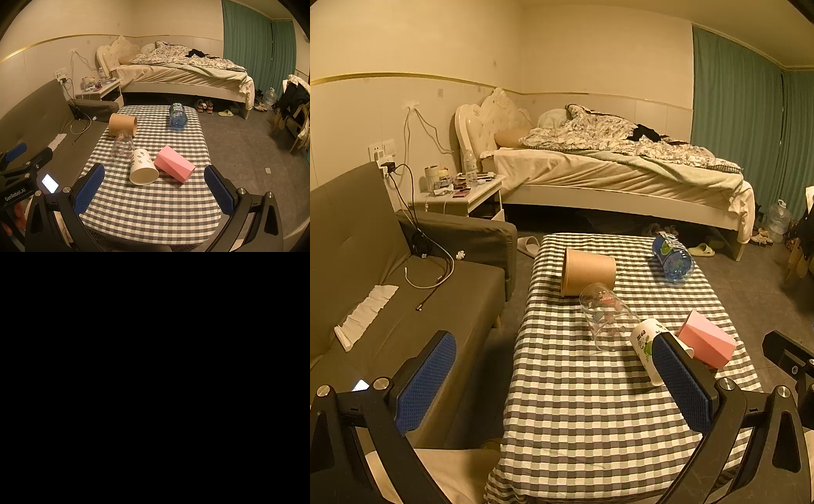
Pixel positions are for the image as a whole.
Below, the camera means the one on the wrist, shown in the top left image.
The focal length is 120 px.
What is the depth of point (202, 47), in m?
2.091
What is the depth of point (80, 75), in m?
1.119
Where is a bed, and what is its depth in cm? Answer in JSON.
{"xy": [184, 77], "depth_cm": 130.4}
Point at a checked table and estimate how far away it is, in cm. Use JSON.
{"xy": [147, 209], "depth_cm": 23.7}
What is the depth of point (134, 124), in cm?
41.7
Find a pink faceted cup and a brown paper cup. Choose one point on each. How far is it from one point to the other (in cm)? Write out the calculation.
Pink faceted cup: at (175, 167), depth ≈ 27.7 cm
Brown paper cup: at (122, 124), depth ≈ 39.8 cm
Gap in the image plane ≈ 19.3 cm
Depth gap = 39.8 − 27.7 = 12.1 cm
Distance = √(gap in the image plane² + depth gap²) = √(19.3² + 12.1²) = 22.8 cm
